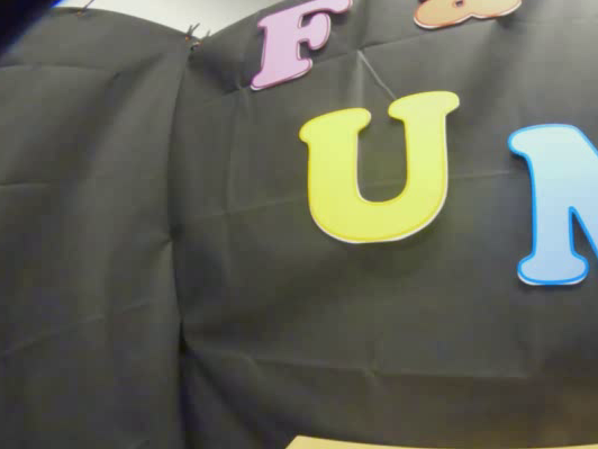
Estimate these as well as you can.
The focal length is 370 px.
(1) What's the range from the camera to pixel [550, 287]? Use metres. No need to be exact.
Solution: Around 0.50 metres.
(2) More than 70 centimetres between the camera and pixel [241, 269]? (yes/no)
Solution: Yes
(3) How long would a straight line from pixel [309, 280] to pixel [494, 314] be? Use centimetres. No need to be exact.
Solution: About 41 centimetres apart.
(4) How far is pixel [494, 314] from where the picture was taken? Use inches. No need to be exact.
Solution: Approximately 22 inches.
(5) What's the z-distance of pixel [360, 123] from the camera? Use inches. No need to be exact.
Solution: Estimated at 31 inches.
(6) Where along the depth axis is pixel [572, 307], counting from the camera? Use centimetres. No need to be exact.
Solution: Close to 47 centimetres.
